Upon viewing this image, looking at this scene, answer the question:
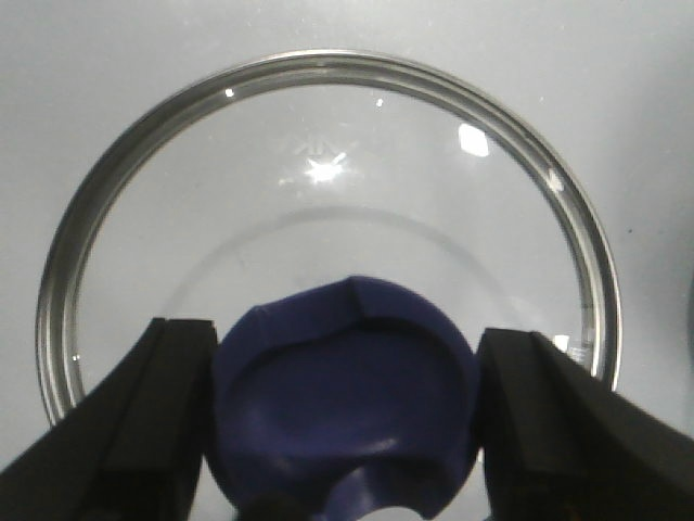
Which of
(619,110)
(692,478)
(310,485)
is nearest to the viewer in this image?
(692,478)

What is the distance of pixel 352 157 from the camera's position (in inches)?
9.25

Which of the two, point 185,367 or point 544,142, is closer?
point 185,367

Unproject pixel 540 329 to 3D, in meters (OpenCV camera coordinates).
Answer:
(0.085, 0.041, 0.237)

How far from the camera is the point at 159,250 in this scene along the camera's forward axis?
0.781ft

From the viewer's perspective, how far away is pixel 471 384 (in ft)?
0.322

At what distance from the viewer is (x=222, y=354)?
98 millimetres

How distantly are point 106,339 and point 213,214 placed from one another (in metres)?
0.073

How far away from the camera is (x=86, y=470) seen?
0.233 ft

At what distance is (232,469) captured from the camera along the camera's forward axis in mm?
94

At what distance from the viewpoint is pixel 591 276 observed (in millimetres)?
169

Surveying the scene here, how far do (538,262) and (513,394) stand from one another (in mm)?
155

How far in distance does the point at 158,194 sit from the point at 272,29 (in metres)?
0.088

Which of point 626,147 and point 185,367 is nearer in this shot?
point 185,367

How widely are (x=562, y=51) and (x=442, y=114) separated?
0.058 m

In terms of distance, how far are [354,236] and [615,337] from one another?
111 mm

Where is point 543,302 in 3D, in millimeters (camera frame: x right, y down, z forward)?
(86, 29, 236)

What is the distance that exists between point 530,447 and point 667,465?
0.018 m

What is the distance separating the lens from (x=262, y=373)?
0.314ft

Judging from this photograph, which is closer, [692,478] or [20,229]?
[692,478]

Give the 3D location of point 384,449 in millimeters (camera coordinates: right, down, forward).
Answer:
(6, 38, 94)

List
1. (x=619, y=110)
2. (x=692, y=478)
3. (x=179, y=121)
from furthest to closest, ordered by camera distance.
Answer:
(x=619, y=110) > (x=179, y=121) > (x=692, y=478)

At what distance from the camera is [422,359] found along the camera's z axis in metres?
0.098
